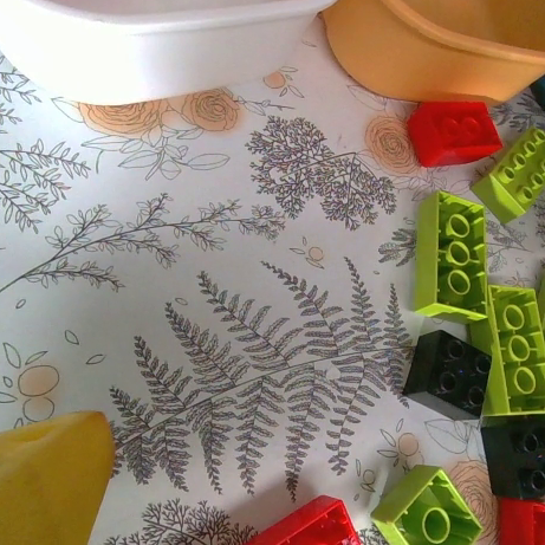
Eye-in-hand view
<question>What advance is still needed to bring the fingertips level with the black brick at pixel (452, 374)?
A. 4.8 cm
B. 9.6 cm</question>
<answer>B</answer>
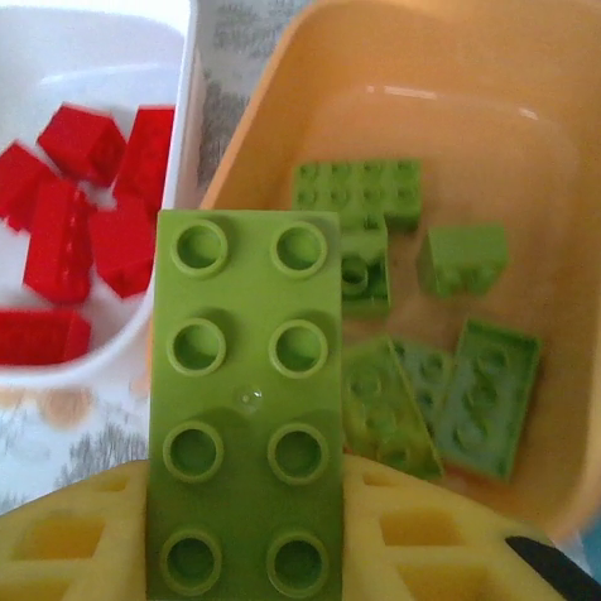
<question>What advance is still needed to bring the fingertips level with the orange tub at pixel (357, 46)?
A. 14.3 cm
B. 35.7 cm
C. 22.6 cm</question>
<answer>C</answer>
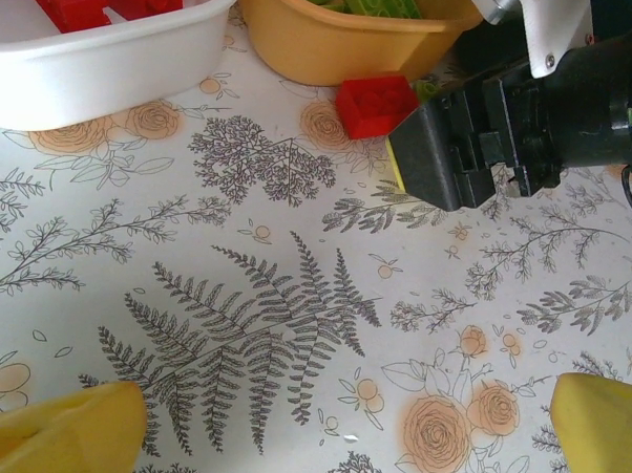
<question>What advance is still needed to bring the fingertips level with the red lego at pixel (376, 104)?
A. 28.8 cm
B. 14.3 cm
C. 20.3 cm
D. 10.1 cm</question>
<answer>C</answer>
